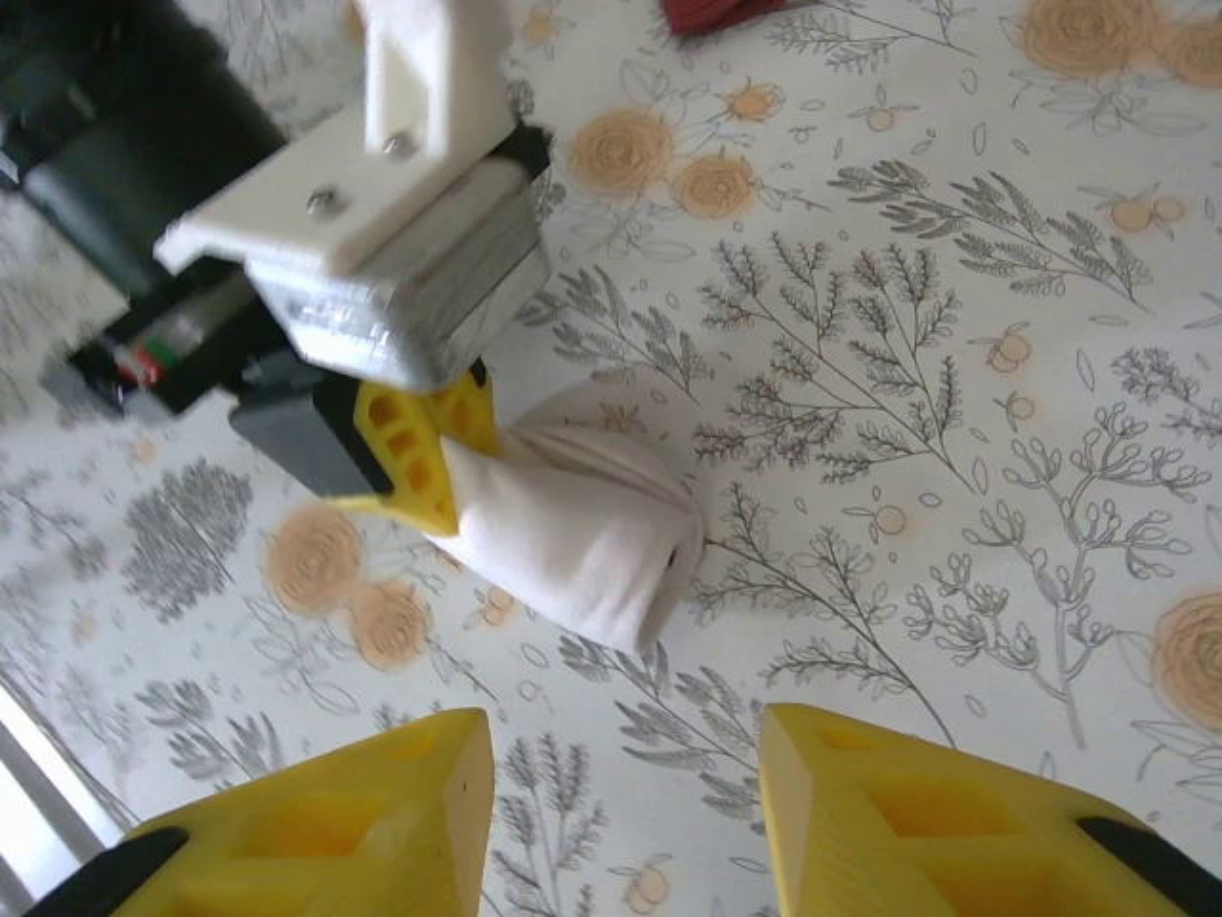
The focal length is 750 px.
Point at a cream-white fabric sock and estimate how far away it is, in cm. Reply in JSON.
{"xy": [579, 524], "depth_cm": 21.7}
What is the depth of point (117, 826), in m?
0.26
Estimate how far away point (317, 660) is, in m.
0.26
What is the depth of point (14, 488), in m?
0.32
